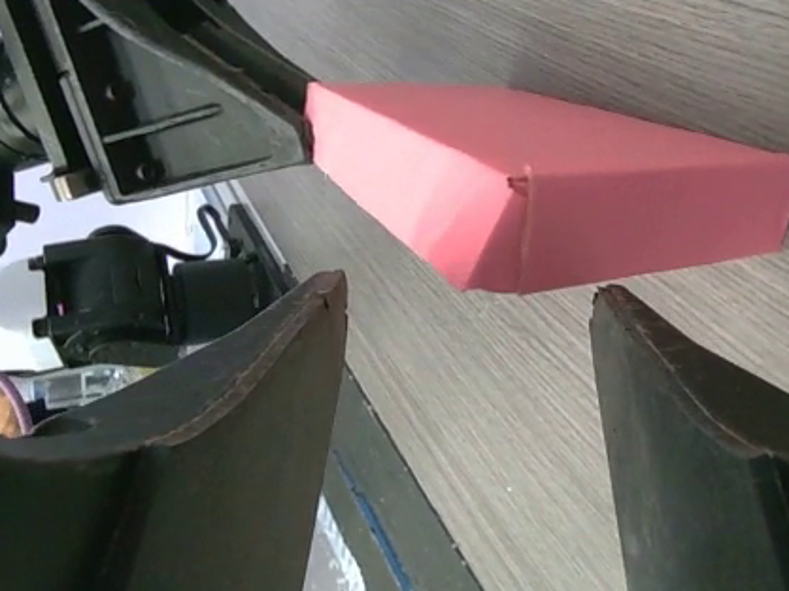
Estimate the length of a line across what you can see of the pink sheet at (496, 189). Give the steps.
Physical size ≈ 12.9 cm
Opposite edges: (323, 171), (787, 220)
Size in pixels = √((787 - 323)² + (220 - 171)²) = 467 px
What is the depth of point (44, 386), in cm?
70.0
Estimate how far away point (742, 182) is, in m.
0.169
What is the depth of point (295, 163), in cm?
23.9
